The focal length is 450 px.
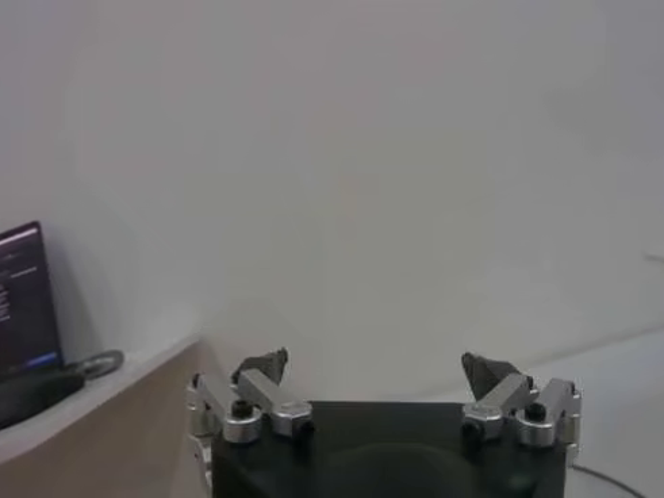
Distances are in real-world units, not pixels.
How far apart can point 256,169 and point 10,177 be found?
1.466 feet

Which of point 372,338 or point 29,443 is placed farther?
point 372,338

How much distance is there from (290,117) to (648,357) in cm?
59.3

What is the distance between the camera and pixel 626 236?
59.4 centimetres

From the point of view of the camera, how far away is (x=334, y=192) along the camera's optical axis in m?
0.68

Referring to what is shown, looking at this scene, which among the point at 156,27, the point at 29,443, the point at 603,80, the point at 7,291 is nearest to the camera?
the point at 29,443

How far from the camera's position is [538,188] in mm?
612

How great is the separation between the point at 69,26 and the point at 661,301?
99.4cm

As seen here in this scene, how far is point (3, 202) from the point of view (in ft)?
2.63

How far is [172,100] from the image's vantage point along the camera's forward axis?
0.71 metres

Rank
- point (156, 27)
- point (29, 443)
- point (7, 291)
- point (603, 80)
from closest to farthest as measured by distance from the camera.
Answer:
point (29, 443) → point (603, 80) → point (156, 27) → point (7, 291)

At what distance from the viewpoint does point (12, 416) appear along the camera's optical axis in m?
0.48

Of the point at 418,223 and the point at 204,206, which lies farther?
the point at 204,206

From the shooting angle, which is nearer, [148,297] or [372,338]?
[372,338]

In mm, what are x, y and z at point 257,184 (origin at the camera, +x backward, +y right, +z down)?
(-699, -114, -99)

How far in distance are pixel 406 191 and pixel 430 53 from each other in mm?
196

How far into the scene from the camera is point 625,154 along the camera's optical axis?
582 mm

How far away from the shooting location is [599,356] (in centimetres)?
58.7

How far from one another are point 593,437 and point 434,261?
302mm

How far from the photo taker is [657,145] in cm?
57.2

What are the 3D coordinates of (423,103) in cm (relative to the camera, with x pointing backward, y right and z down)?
(-63.1, 13.3, -20.8)

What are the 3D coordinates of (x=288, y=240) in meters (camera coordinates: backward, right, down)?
(-0.699, -0.066, -0.014)

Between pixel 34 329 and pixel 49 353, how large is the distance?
5.1 centimetres
